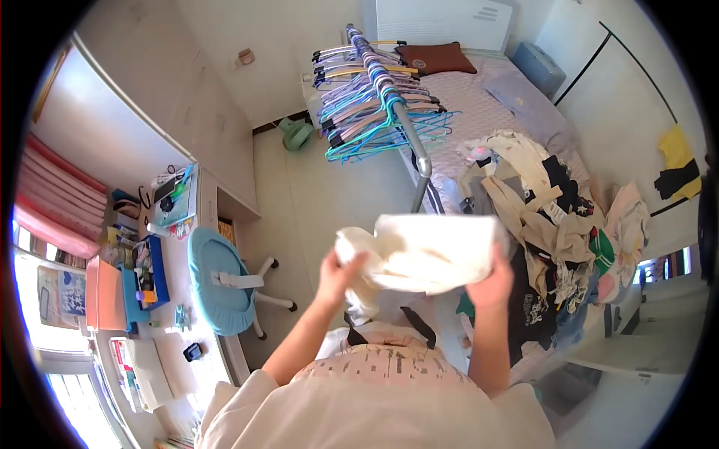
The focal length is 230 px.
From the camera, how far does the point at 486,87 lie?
1038mm

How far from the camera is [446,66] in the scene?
3.498 ft

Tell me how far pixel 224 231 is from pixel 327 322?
1.186 m

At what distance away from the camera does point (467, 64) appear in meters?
1.069

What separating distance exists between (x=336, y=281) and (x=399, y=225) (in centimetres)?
16.9

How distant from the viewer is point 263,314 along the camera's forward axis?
1263mm

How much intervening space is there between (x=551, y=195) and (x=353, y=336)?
0.841 m

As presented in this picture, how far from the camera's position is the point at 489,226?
11.36 inches

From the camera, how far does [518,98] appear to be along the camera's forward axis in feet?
3.176

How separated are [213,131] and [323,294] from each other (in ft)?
3.923

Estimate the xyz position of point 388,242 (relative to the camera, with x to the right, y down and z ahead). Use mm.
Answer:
(52, 36, 540)

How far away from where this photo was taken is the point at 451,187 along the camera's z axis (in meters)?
0.913

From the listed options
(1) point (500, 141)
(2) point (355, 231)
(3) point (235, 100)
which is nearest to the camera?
(2) point (355, 231)

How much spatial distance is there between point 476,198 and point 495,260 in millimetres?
608

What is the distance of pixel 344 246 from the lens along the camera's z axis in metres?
0.406

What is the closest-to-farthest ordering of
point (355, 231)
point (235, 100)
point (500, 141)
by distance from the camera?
point (355, 231)
point (500, 141)
point (235, 100)

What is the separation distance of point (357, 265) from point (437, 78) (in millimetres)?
1203

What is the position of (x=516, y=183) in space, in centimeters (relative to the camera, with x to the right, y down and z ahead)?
(57.4, -16.5, 72.9)

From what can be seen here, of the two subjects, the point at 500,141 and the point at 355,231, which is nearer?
the point at 355,231

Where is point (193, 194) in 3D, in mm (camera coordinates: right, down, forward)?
(-689, -130, 723)

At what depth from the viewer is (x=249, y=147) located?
1.460 metres

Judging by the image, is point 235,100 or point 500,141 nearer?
point 500,141
